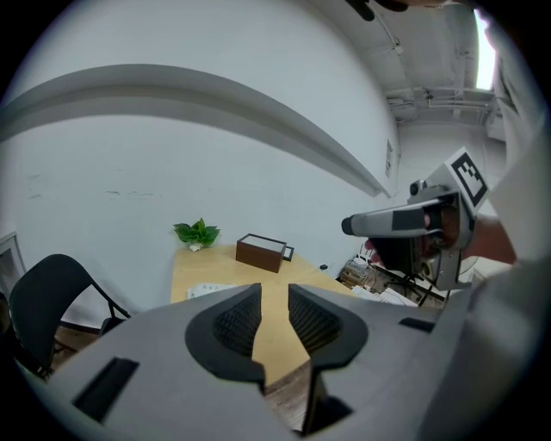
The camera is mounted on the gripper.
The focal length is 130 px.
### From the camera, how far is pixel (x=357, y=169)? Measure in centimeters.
Roughly 117.1 cm from the viewpoint.

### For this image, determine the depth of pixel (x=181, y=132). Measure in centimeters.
Approximately 43.5 cm.

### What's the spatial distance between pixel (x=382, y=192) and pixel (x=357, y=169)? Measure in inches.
Around 48.3 in, point to point.

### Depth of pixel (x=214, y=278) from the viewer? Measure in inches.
16.7 in from the camera.

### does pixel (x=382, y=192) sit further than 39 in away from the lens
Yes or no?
Yes

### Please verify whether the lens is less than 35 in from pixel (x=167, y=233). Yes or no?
Yes

